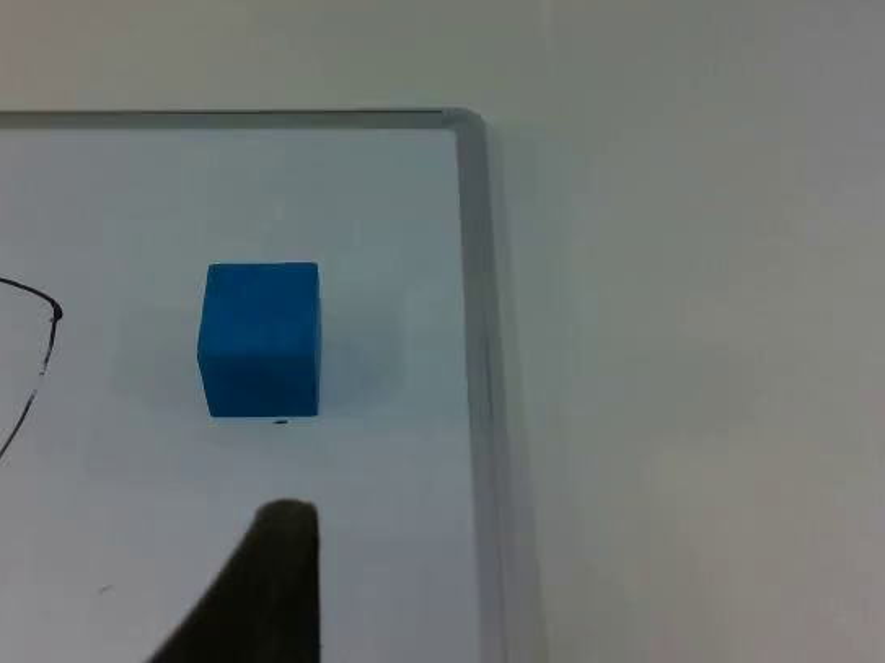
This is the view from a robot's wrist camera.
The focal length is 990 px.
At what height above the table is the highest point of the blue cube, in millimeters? 57 millimeters.
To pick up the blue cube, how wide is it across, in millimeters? 51 millimeters.
